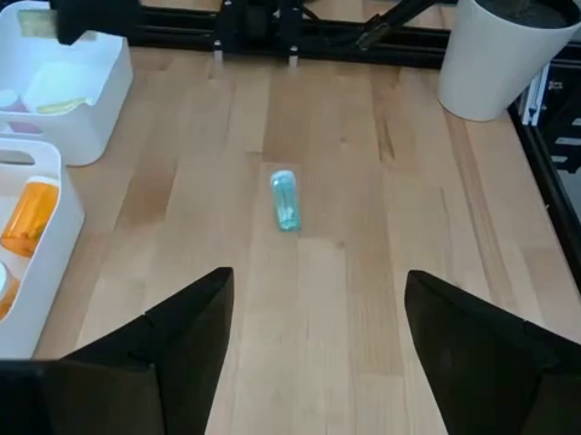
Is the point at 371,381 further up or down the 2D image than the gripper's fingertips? Down.
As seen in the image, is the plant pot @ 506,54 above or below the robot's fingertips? Above.
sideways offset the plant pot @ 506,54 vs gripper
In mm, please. Right 234 millimetres.
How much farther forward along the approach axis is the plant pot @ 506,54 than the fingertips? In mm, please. Approx. 373 millimetres.
